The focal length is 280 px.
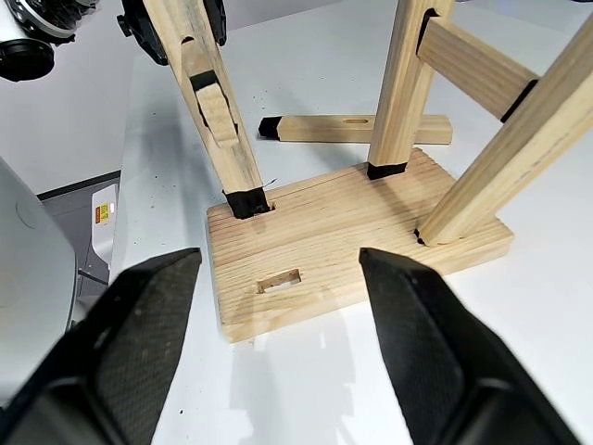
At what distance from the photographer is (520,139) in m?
0.14

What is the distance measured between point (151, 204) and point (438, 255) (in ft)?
1.01

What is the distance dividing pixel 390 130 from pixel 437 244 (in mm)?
104

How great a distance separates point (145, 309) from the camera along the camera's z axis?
0.215 ft

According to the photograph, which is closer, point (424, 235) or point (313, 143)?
point (424, 235)

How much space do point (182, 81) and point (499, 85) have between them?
0.19 m

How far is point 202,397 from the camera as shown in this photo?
0.651ft

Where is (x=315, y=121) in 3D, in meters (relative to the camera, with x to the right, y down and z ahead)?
(0.030, -0.151, 0.364)

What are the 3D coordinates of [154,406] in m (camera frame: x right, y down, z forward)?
(-0.034, 0.042, 0.070)

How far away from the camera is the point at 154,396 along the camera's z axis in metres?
0.07

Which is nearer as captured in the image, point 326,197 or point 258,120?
point 326,197

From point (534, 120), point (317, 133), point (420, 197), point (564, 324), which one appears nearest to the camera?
point (534, 120)

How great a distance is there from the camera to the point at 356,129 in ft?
1.13

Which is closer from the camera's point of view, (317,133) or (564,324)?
(564,324)

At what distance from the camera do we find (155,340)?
7.0 centimetres

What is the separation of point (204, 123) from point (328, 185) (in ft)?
0.43

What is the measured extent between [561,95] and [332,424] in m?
0.20

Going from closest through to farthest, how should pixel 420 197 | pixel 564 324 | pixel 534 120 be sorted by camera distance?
pixel 534 120 < pixel 564 324 < pixel 420 197

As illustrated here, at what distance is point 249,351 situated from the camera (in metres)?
0.21

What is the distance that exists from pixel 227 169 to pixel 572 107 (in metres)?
0.21

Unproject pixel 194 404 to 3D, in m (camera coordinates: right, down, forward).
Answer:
(-0.068, 0.115, 0.196)

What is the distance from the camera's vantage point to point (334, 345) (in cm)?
20.7

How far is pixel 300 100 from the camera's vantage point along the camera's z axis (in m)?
0.44
